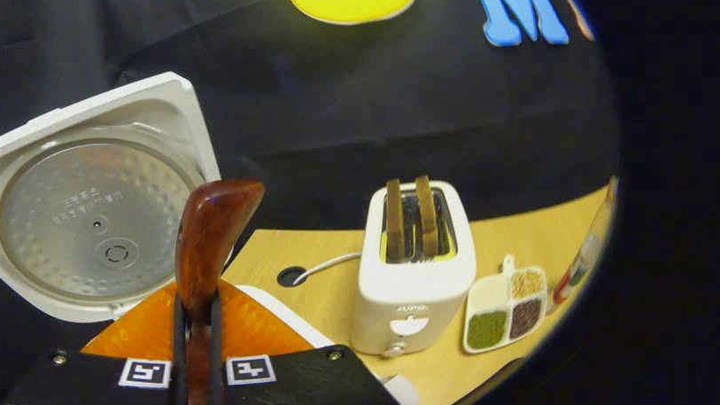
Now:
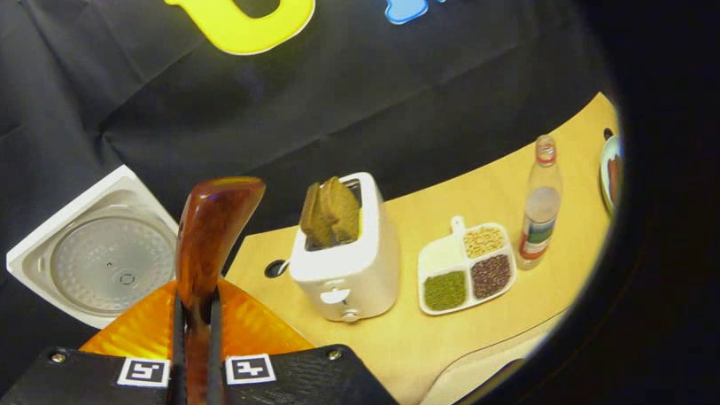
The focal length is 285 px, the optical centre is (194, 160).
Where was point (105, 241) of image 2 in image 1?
[102, 184]
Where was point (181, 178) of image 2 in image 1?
hidden
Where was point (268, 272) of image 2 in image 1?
[281, 279]
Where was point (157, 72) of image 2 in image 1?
[212, 16]
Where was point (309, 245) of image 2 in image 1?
[387, 255]
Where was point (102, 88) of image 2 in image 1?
[139, 23]
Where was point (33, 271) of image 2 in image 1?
out of view
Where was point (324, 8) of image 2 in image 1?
[421, 3]
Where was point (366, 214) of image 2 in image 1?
[457, 229]
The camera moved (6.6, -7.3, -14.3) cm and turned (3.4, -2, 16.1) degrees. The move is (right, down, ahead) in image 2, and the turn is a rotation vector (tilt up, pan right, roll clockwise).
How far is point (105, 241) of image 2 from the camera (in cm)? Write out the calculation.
In image 1: (102, 184)
Lens distortion: too large to triangulate
Estimated depth ~ 36.1 cm
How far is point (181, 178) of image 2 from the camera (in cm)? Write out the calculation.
In image 1: hidden, so can't triangulate
Estimated depth ~ 90.9 cm
